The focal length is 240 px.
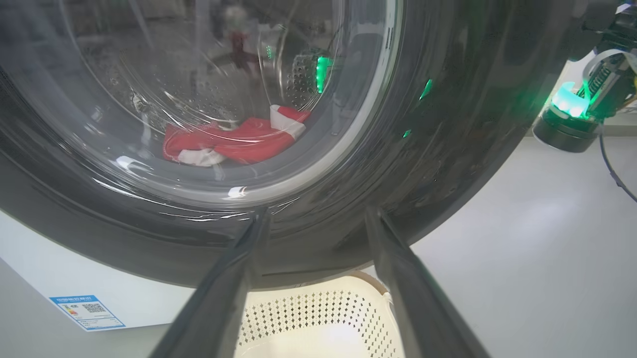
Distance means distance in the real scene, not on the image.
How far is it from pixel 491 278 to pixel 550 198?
1.579 ft

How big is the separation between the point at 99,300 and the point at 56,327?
20.1 cm

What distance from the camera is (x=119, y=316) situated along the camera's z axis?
37.2cm

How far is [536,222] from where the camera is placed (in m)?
0.689

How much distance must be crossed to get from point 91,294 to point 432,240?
0.687 meters

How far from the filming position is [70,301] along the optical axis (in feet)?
1.091

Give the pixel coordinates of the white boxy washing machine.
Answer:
[29, 268]

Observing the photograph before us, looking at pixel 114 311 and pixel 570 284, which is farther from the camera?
pixel 570 284

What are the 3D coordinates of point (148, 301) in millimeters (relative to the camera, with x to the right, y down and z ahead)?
(-259, 196, 361)

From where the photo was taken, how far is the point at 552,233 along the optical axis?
651 millimetres

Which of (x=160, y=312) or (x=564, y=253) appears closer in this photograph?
(x=160, y=312)

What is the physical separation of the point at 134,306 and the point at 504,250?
2.620ft

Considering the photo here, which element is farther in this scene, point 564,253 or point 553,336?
point 564,253

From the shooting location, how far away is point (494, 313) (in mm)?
466

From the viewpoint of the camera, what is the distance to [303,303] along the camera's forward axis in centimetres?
40.4

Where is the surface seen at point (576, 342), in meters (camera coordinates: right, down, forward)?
(0.487, 0.318, 0.415)

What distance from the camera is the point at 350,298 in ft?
1.325

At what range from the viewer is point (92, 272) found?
1.009 ft
